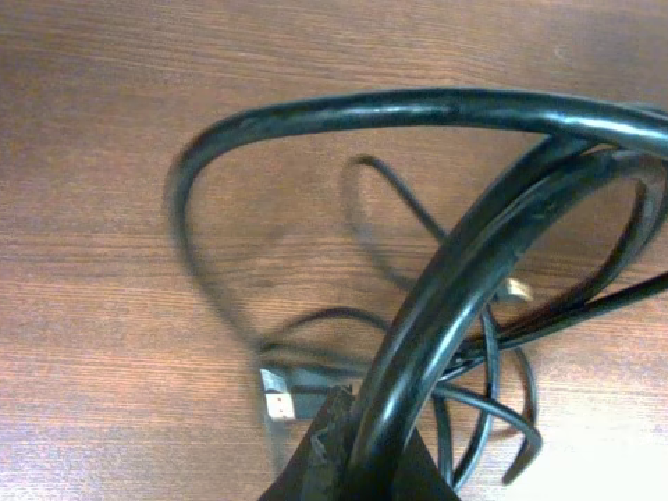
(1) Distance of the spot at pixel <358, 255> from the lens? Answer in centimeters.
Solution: Its depth is about 34.4 cm.
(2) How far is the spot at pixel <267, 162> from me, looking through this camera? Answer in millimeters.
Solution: The camera is 358 mm from the spot at pixel <267, 162>.
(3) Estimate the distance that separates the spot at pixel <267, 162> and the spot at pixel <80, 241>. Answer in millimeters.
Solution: approx 147 mm
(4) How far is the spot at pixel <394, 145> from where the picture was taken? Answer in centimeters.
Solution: The camera is 36.4 cm from the spot at pixel <394, 145>.
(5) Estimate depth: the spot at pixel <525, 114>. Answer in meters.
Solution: 0.064 m from the camera.
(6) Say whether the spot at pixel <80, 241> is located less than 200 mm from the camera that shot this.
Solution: No
